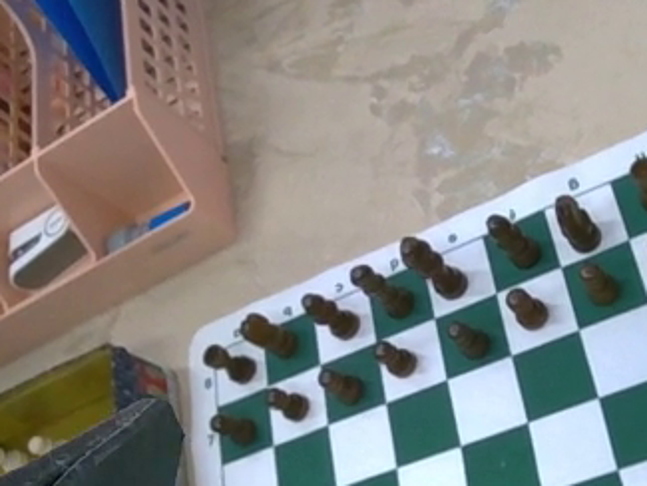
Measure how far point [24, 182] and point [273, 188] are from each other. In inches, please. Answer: Somewhere around 6.3 inches.
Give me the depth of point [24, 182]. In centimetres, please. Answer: Maybe 59.3 centimetres.
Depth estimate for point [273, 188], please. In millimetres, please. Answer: Estimated at 578 millimetres.
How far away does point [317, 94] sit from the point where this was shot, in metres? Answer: Estimated at 0.594 metres.
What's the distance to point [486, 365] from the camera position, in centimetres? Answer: Its depth is about 43.4 centimetres.
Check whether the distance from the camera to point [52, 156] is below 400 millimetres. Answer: Nope.
